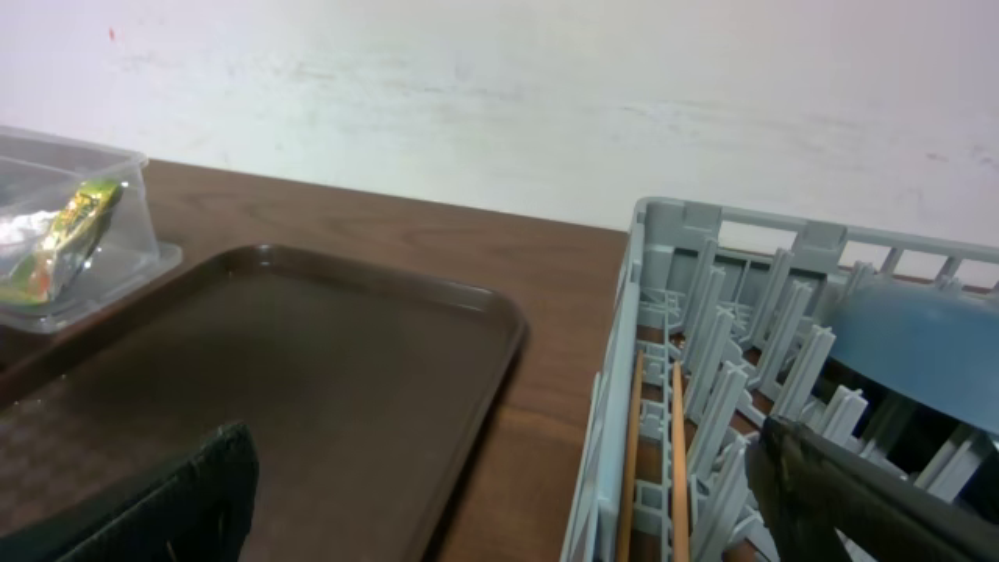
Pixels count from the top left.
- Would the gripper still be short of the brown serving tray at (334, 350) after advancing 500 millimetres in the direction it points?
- no
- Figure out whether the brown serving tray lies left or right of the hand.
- Left.
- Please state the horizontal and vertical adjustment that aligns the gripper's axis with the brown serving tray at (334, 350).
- Left by 122 millimetres, down by 136 millimetres.
